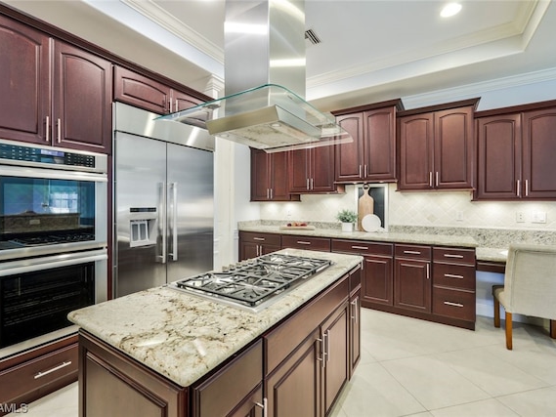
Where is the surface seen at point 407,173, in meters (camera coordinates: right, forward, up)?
(1.68, 3.56, 0.46)

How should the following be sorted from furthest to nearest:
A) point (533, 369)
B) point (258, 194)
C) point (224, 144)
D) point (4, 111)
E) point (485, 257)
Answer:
point (258, 194) > point (224, 144) > point (485, 257) > point (533, 369) > point (4, 111)

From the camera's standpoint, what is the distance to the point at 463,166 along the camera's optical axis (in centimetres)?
322

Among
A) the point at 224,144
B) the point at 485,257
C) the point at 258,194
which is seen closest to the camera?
the point at 485,257

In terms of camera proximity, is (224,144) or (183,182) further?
(224,144)

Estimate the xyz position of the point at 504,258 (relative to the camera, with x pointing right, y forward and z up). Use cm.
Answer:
(229, 279, -50)

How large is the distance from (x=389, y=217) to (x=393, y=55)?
2064 millimetres

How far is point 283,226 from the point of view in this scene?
4.45 metres

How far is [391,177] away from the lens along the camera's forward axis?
3.54 meters

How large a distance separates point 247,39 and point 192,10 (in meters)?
1.36

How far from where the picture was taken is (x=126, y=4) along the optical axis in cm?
242

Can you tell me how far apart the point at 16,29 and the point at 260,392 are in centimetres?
256

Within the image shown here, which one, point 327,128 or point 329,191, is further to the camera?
point 329,191

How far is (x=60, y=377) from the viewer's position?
6.48 feet

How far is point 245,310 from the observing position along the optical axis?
1.12m

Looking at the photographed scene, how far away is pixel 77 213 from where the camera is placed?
2070mm

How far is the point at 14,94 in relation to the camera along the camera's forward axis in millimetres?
1748

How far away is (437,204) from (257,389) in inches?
137

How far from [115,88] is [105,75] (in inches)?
4.4

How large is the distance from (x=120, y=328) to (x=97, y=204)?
60.6 inches

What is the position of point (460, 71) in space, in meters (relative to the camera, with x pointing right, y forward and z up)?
(2.07, 3.12, 1.55)

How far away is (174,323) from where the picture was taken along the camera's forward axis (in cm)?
101

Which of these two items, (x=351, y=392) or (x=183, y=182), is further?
(x=183, y=182)
